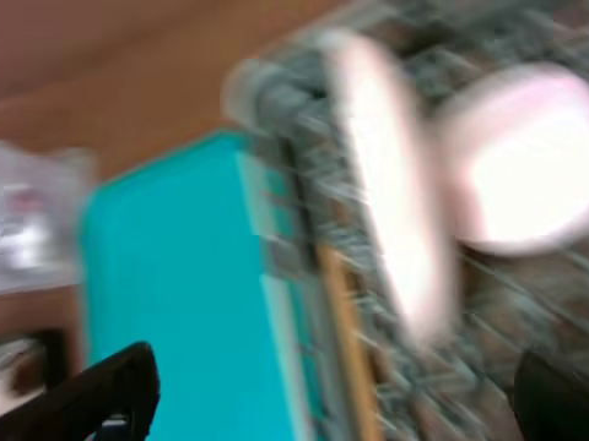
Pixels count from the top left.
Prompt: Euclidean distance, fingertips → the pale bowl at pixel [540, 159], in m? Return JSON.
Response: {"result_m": 0.157}

